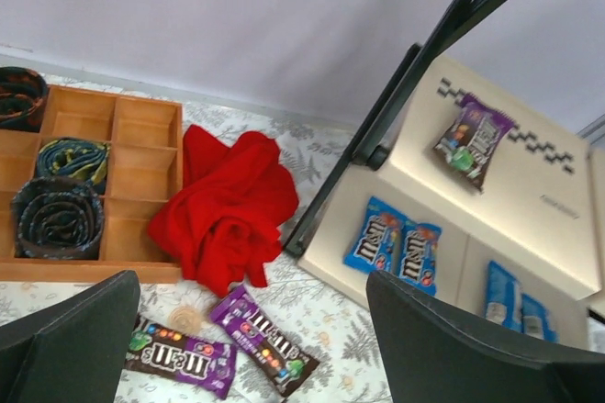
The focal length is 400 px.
Operator: If a curtain were drawn across the photo starting from the left edge, would the glossy purple candy packet at pixel column 168, row 353 be hidden before the centre is?
Robot: yes
Operator: When the gripper slides sideways to push the glossy purple candy packet at pixel column 168, row 353, which side of the gripper leads, left or right, from the camera's view?
Robot: left
